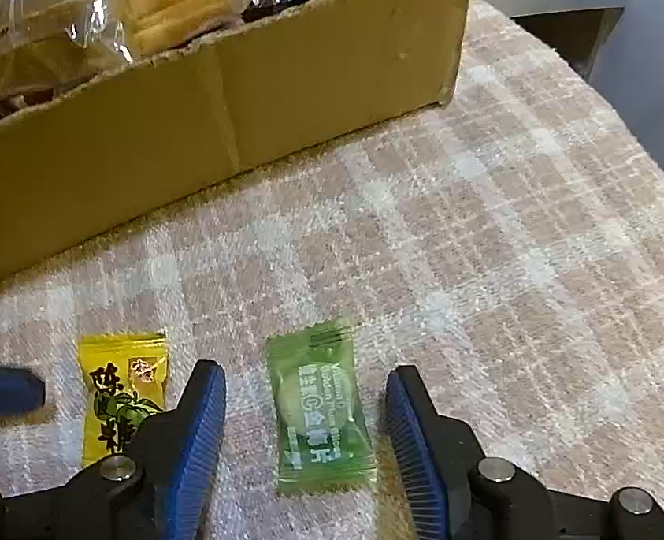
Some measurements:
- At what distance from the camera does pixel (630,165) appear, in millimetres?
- 172 millimetres
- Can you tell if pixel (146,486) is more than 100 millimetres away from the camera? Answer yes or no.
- no
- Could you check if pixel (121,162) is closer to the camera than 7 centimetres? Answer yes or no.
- no
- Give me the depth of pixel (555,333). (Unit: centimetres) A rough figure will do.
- 14 centimetres
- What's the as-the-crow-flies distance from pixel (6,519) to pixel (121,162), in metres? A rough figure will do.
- 0.11 metres
